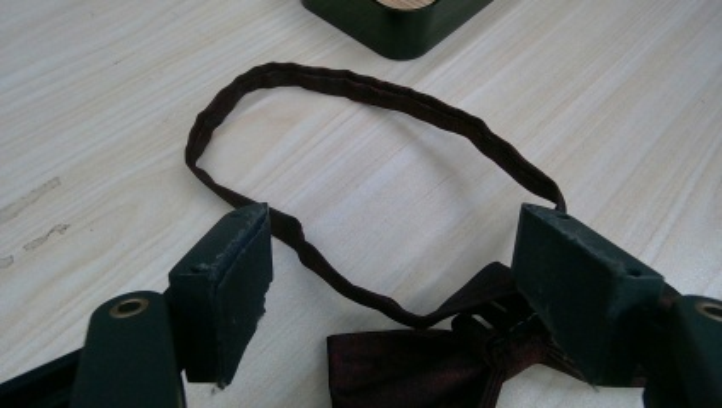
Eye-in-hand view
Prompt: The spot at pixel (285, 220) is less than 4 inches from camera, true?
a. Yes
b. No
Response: b

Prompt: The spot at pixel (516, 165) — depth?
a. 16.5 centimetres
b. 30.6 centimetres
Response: a

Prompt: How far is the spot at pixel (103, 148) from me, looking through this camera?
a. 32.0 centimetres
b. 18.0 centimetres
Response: b

